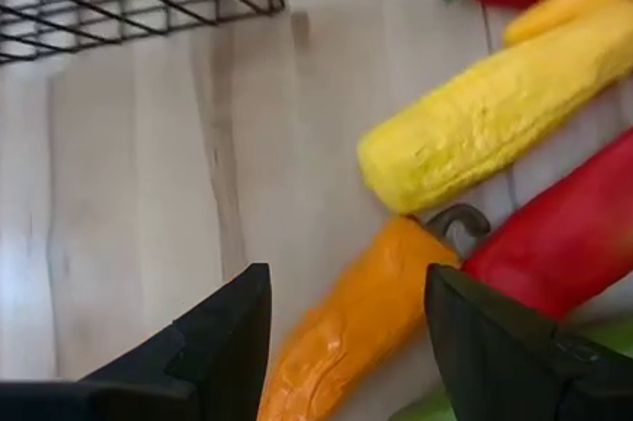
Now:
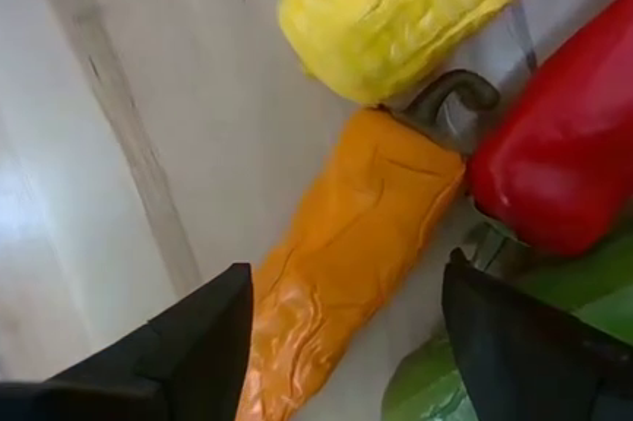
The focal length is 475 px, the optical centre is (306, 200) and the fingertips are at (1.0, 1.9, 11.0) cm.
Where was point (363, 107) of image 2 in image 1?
[399, 214]
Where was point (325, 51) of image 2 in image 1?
[382, 173]
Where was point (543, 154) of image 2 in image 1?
[511, 263]
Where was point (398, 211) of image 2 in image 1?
[411, 286]
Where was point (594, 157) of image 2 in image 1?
[544, 270]
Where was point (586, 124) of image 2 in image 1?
[540, 249]
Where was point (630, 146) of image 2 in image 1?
[568, 268]
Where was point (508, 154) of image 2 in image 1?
[489, 261]
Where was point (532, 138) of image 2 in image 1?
[506, 252]
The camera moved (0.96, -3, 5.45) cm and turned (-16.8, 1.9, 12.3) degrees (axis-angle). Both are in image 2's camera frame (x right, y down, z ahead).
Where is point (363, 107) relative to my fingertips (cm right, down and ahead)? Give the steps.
Same point in image 1: (399, 214)
Lens distortion: small
Corrected for the turn = (399, 214) rotated by (16.8, -1.9, -12.3) degrees = (372, 54)
Shift in y = 54 - 107 = -53 px
Pixels from centre = 54 - 200 = -146 px
Depth = (focal length × move down - pixels from centre × move ahead) / shift = (475 × (-3) - (-146) × 5.45) / (-53) = (-1425 - (-795.7)) / (-53) = -629.3 / (-53) = 11.9 cm
Right of the camera = (x - centre x) × depth / focal length = (363 - 306) × 11.9 / 475 = 1.4 cm
Down from the camera = (y - centre y) × depth / focal length = (107 - 200) × 11.9 / 475 = -2.3 cm
Offset = (right, down, depth) - fingertips = (1.4, -2.3, 11.9) - (1.0, 1.9, 11.0) = (0.4, -4.2, 0.9) cm
If I closed now, would that point be between the fingertips? no
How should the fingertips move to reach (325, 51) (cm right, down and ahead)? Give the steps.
Same point in image 1: (382, 173)
Lens distortion: small
Corrected for the turn = (382, 173) rotated by (16.8, -1.9, -12.3) degrees = (347, 13)
Shift in y = 13 - 51 = -38 px
Pixels from centre = 13 - 200 = -187 px
Depth = (focal length × move down - pixels from centre × move ahead) / shift = (475 × (-3) - (-187) × 5.45) / (-38) = (-1425 - (-1019.15)) / (-38) = -405.85 / (-38) = 10.7 cm
Right of the camera = (x - centre x) × depth / focal length = (325 - 306) × 10.7 / 475 = 0.4 cm
Down from the camera = (y - centre y) × depth / focal length = (51 - 200) × 10.7 / 475 = -3.4 cm
Offset = (right, down, depth) - fingertips = (0.4, -3.4, 10.7) - (1.0, 1.9, 11.0) = (-0.6, -5.3, -0.3) cm
If I closed now, would that point be between the fingertips? no
